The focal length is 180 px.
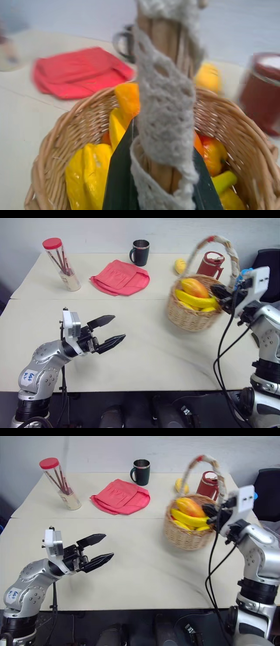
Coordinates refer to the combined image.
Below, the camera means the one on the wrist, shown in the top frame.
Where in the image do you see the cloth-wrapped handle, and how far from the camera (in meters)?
[168,109], 0.053 meters

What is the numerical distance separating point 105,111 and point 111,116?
0.045 metres

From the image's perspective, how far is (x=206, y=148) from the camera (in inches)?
8.36

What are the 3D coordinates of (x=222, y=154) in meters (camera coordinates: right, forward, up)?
(0.098, 0.211, -0.059)

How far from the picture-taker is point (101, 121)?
23.0cm

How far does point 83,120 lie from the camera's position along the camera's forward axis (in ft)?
0.686

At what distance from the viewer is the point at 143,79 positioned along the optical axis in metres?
0.055

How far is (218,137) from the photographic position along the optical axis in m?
0.222

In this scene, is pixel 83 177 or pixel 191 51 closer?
pixel 191 51

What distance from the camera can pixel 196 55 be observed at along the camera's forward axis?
5.2 centimetres

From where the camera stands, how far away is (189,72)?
0.053 metres

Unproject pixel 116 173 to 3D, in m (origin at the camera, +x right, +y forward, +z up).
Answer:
(-0.009, 0.064, -0.025)

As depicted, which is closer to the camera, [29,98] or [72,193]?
[72,193]

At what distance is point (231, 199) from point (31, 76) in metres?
0.509

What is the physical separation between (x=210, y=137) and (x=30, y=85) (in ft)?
1.410

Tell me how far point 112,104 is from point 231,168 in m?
0.165

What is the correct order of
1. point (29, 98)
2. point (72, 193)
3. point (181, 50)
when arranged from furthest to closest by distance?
1. point (29, 98)
2. point (72, 193)
3. point (181, 50)

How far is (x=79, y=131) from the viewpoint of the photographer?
20.6 cm
